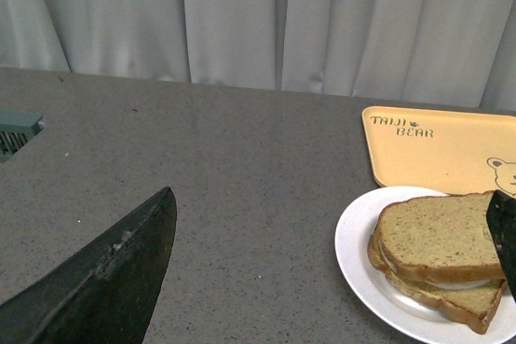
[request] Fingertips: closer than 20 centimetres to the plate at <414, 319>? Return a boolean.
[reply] False
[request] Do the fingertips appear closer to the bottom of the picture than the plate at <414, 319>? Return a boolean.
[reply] False
